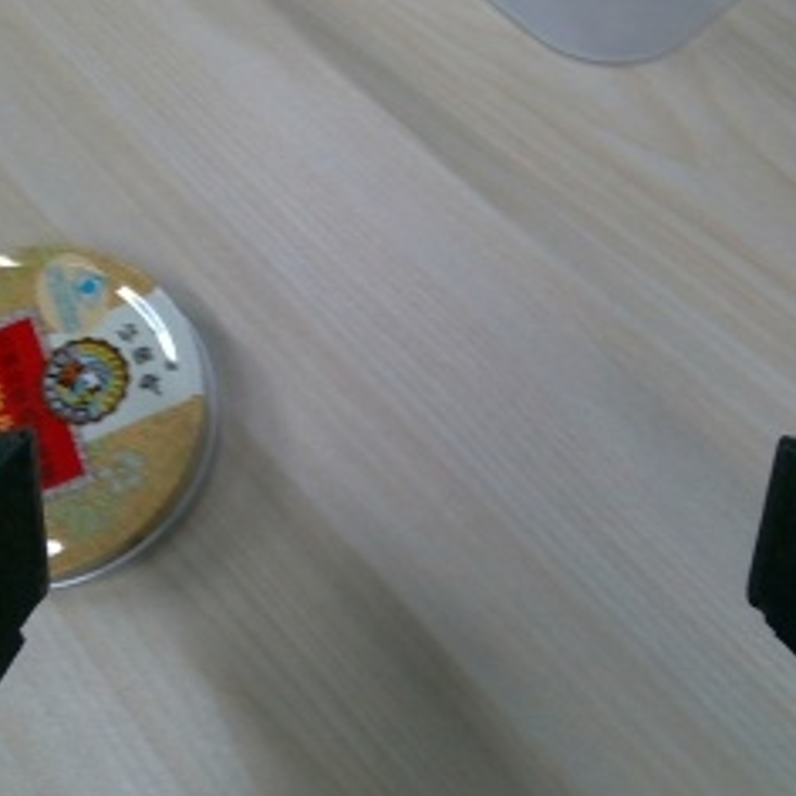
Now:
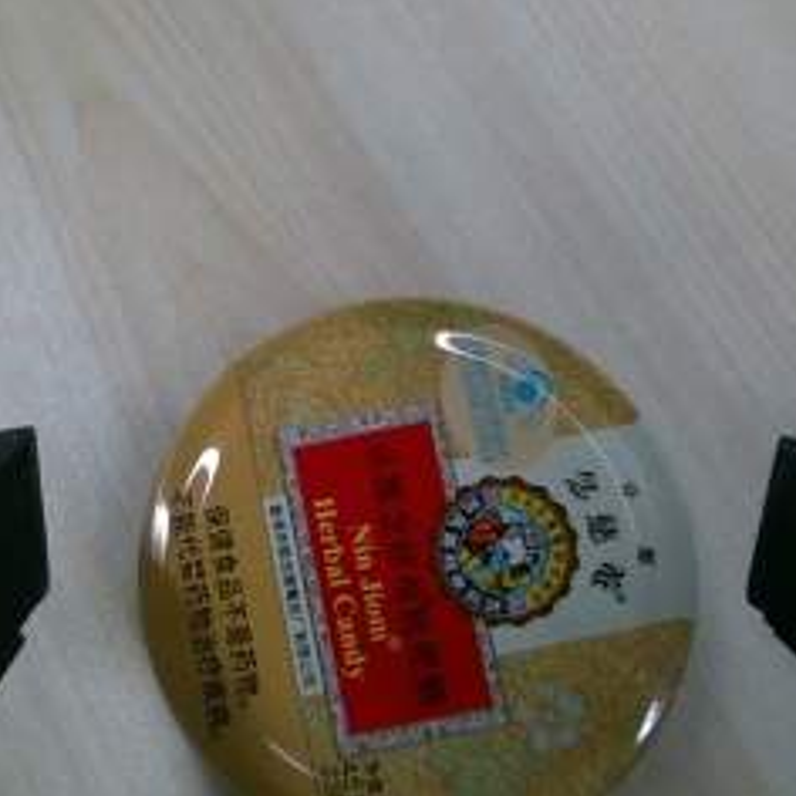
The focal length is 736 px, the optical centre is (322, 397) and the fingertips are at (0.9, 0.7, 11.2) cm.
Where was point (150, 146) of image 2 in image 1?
out of view
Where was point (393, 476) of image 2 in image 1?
[11, 352]
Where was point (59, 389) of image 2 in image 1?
out of view
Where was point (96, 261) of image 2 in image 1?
out of view
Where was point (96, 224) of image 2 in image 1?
out of view
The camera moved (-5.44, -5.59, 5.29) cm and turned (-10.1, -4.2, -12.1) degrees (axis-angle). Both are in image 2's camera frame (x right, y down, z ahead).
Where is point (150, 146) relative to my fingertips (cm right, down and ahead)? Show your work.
Same point in image 1: out of view, so can't triangulate
Depth by eye ≈ 12.4 cm
Right of the camera = (x - centre x) * depth / focal length = (150 - 322) * 12.4 / 736 = -2.9 cm
Down from the camera = (y - centre y) * depth / focal length = (146 - 397) * 12.4 / 736 = -4.2 cm
From the fingertips = (right, down, depth) - fingertips = (-2.9, -4.2, 12.4) - (0.9, 0.7, 11.2) = (-3.8, -4.9, 1.2) cm
If I closed now, would that point be between the fingertips? no
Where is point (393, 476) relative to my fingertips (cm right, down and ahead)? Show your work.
Same point in image 1: (11, 352)
Lens distortion: small
Corrected for the turn = (11, 352) rotated by (10.1, 4.2, 12.1) degrees = (93, 163)
Shift in y = 163 - 476 = -313 px
Pixels from centre = 163 - 397 = -234 px
Depth = (focal length * move down - pixels from centre * move ahead) / shift = (736 * (-5.59) - (-234) * 5.29) / (-313) = (-4114.24 - (-1237.86)) / (-313) = -2876.38 / (-313) = 9.2 cm
Right of the camera = (x - centre x) * depth / focal length = (393 - 322) * 9.2 / 736 = 0.9 cm
Down from the camera = (y - centre y) * depth / focal length = (476 - 397) * 9.2 / 736 = 1.0 cm
From the fingertips = (right, down, depth) - fingertips = (0.9, 1.0, 9.2) - (0.9, 0.7, 11.2) = (0.0, 0.3, -2.0) cm
If I closed now, would that point be between the fingertips? yes
